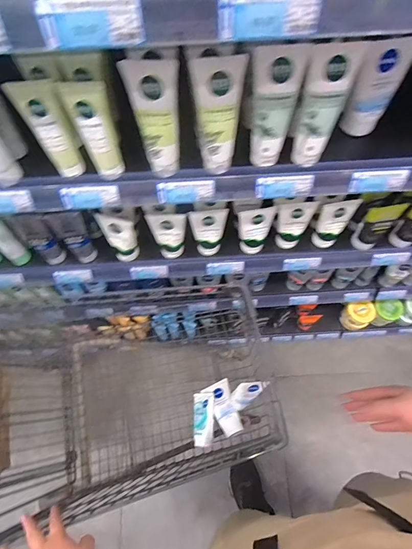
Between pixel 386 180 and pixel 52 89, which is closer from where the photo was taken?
pixel 52 89

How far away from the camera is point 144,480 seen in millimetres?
754

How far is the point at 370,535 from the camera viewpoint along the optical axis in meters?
0.320

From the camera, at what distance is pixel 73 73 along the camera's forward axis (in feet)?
1.426

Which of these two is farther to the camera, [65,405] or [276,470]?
[276,470]

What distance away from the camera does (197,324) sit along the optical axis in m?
1.249

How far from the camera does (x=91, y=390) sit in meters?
1.466

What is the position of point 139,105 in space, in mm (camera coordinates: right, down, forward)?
(-78, -199, 410)

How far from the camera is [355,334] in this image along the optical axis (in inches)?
52.72

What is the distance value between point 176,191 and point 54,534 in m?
0.557

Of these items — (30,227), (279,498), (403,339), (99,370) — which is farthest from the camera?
(99,370)

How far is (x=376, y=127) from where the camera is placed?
52.8 cm

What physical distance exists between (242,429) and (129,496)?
1.102 feet

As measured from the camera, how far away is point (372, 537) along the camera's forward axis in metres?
0.317

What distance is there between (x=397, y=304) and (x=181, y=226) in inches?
36.89

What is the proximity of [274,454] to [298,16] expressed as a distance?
1343 millimetres

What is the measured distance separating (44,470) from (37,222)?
599 millimetres

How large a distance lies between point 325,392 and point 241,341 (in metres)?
0.409

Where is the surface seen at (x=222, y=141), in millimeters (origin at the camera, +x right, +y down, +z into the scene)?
(22, -175, 462)

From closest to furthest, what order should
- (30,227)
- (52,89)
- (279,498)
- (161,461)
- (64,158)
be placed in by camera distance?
1. (52,89)
2. (64,158)
3. (30,227)
4. (161,461)
5. (279,498)

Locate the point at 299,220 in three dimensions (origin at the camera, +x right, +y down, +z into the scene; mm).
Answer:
(191, -110, 710)

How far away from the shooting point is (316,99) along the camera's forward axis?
1.368ft
